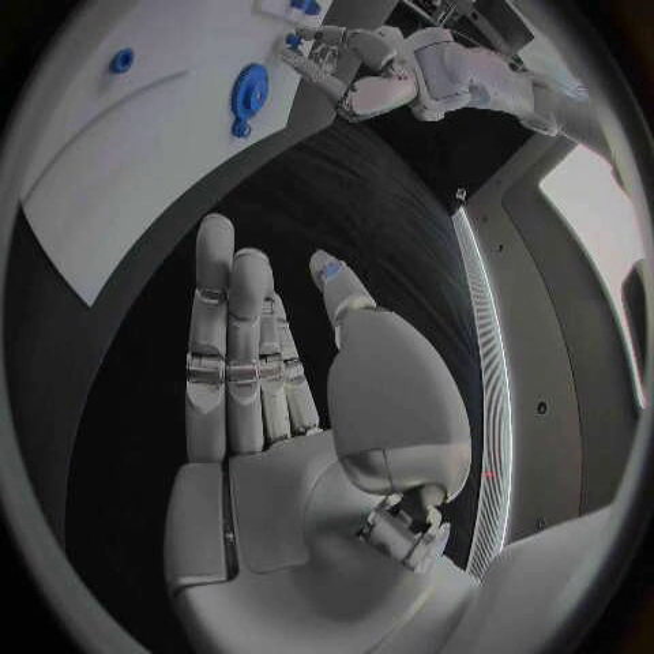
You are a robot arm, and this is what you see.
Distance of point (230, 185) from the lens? I'd say 27.0 centimeters.
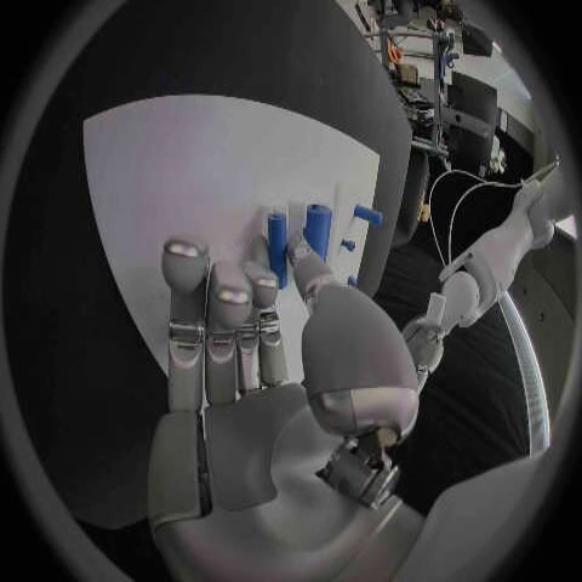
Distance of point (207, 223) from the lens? I'd say 9.9 centimeters.
